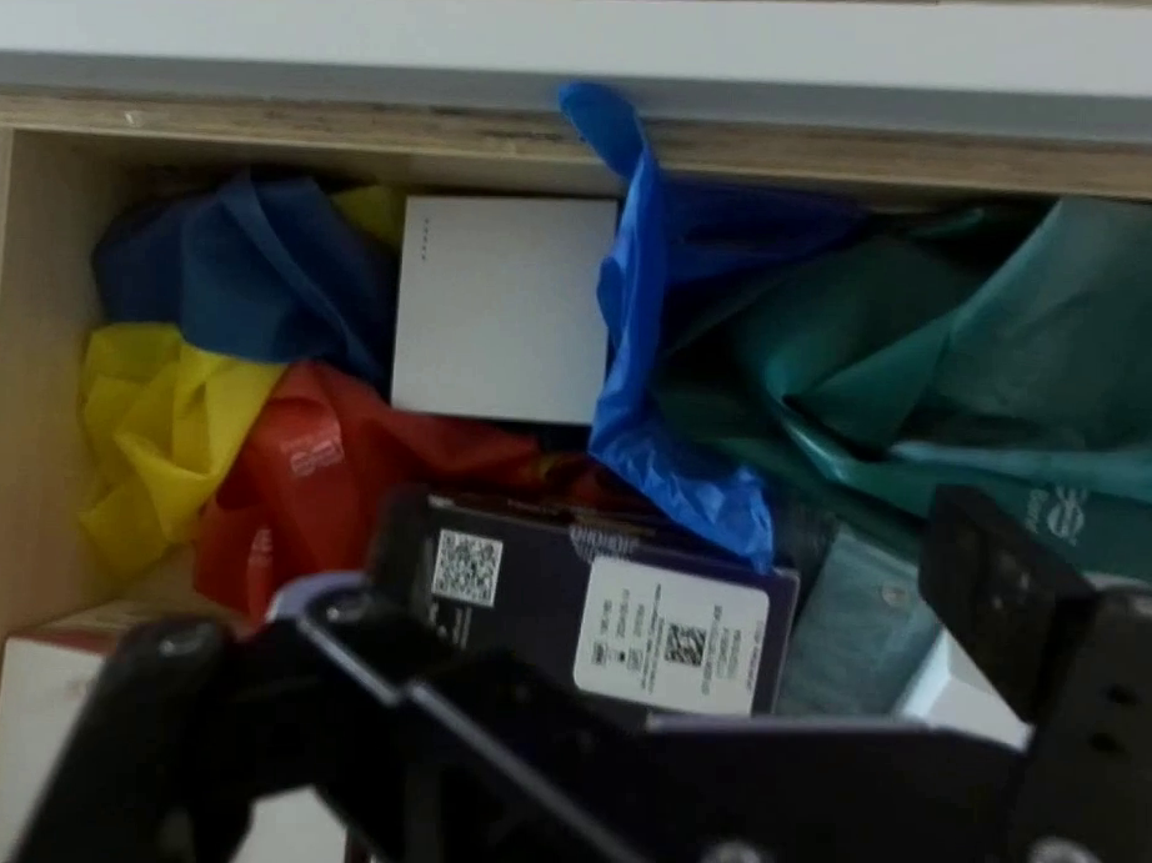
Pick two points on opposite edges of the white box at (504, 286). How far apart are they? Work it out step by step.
Actual span ~ 7.4 cm
Edges: (494, 420), (512, 196)
Apparent span = sqrt((512 - 494)**2 + (420 - 196)**2) = 225 px
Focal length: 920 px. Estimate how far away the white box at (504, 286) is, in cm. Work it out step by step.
Distance = focal length * actual span / apparent span = 920 * 7.4 / 225 = 30.3 cm
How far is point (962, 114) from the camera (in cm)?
22.1
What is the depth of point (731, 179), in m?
0.252
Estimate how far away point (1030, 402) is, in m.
0.234
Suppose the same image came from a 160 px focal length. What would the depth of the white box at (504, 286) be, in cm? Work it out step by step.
Distance = focal length * actual span / apparent span = 160 * 7.4 / 225 = 5.3 cm
